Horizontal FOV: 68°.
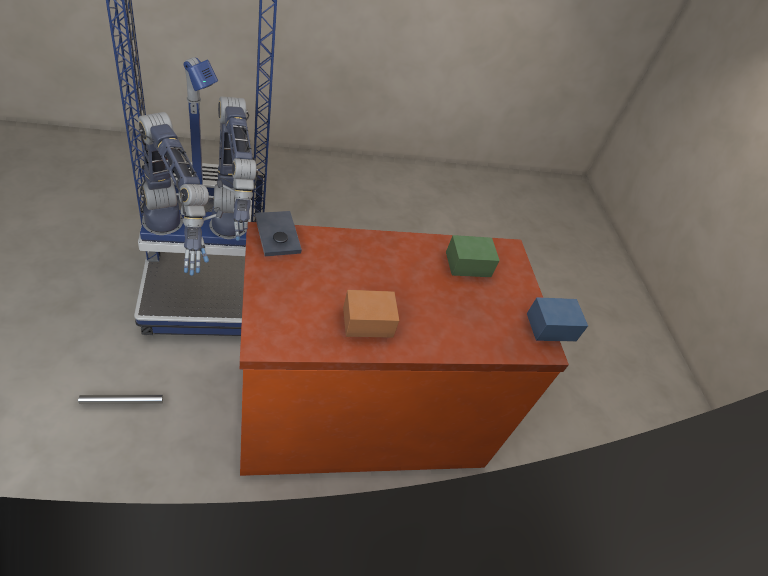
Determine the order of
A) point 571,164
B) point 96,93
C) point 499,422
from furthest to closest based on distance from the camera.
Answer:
point 571,164, point 96,93, point 499,422

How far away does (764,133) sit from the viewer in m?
3.01

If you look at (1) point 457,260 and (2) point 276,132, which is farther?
(2) point 276,132

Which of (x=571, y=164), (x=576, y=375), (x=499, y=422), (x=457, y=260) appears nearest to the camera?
(x=457, y=260)

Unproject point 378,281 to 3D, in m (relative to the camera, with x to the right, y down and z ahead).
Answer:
(-0.021, -0.025, 2.168)

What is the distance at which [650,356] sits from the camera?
3459 millimetres

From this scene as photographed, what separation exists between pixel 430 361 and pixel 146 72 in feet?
9.12

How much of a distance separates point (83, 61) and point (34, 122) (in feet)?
1.99

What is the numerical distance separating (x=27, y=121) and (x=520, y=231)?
132.32 inches

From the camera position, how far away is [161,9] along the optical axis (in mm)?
3275

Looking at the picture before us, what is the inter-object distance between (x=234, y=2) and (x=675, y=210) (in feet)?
9.77

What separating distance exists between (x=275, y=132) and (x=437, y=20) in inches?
51.70

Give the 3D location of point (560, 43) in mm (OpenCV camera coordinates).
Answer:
(1154, -1599, 3723)

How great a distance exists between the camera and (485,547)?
26mm

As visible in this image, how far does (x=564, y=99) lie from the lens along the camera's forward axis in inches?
159.59

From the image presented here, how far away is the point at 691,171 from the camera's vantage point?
3.51 meters

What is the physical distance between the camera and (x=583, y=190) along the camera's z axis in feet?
14.72

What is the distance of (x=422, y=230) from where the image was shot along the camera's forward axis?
12.447 feet

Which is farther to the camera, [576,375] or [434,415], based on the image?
[576,375]

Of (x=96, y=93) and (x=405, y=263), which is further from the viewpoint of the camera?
(x=96, y=93)

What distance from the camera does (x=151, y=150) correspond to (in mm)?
2028

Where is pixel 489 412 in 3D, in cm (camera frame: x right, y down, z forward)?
(42.7, 50.4, 230.7)

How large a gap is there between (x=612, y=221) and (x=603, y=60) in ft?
3.74
